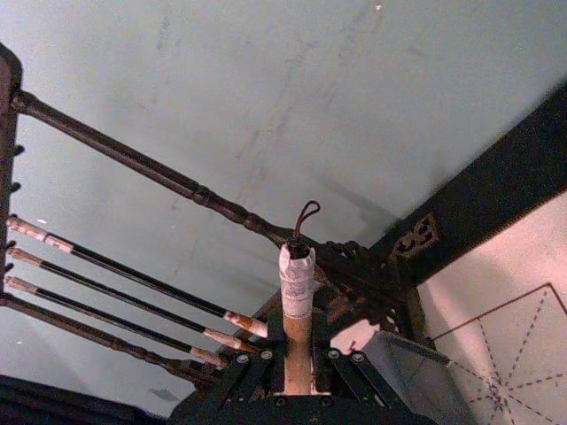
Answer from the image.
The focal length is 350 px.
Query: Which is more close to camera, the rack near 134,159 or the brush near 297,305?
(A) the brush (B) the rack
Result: A
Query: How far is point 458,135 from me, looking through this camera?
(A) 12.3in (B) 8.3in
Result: A
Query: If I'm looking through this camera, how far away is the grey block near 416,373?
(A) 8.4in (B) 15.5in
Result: A
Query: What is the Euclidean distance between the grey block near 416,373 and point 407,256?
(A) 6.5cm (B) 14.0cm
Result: B
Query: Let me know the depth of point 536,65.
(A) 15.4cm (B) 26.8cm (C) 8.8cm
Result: B
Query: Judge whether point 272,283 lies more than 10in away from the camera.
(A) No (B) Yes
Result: B
